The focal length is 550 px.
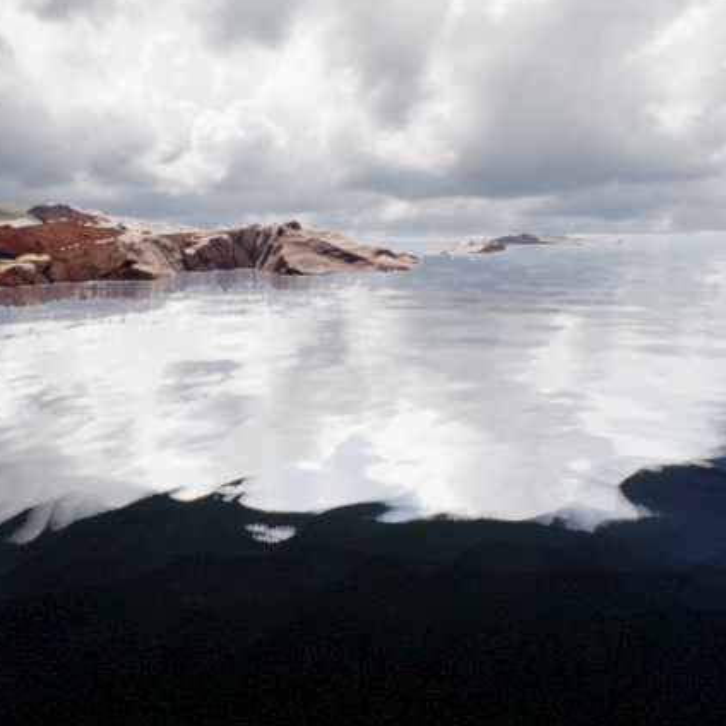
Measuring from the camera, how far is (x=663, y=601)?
44.9 feet

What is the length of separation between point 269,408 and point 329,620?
52.5ft

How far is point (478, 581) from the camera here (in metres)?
14.1

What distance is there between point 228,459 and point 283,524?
5.50 m

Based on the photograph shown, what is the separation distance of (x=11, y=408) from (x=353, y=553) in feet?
71.4

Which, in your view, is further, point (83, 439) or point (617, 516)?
point (83, 439)

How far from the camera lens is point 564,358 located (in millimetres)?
38766

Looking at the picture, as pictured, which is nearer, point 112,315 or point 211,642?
point 211,642

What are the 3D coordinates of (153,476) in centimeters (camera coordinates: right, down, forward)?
(-771, 416, 1906)

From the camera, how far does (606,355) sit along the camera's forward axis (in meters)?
39.9

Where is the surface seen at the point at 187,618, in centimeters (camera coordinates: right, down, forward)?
(-408, 596, 1197)

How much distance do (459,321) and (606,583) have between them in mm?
41121

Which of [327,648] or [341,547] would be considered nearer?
[327,648]

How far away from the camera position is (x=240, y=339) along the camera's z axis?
147 ft

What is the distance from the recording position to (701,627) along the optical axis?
12.9m

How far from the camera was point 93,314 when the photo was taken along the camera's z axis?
59.4 metres

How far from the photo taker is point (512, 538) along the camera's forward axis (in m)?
16.1

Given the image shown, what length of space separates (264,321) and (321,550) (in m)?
41.4

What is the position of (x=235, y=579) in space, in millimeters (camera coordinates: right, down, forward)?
(-3305, 5598, 13525)

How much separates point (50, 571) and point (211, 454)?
27.6 ft

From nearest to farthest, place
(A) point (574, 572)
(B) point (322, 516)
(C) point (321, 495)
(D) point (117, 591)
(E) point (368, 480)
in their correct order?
(D) point (117, 591) < (A) point (574, 572) < (B) point (322, 516) < (C) point (321, 495) < (E) point (368, 480)

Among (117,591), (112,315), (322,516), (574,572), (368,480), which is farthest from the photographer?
(112,315)

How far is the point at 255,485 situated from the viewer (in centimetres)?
1876
